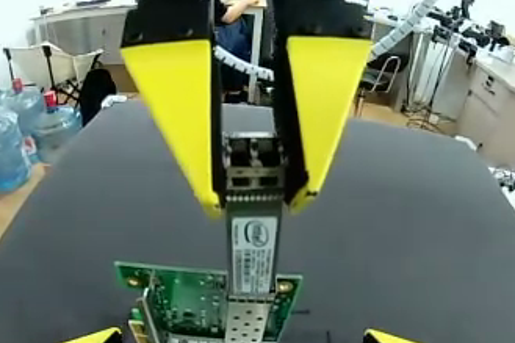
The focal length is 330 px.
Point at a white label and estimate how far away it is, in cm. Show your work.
Location: (254, 234)
Endpoints: (232, 256), (273, 256)
Apparent size = 273 - 232 = 41 px
True size ~ 1.1 cm
Depth = focal length * true size / apparent size = 330 * 1.1 / 41 = 8.9 cm
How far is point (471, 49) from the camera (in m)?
1.422
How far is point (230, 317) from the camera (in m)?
0.115
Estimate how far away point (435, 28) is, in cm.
176.3
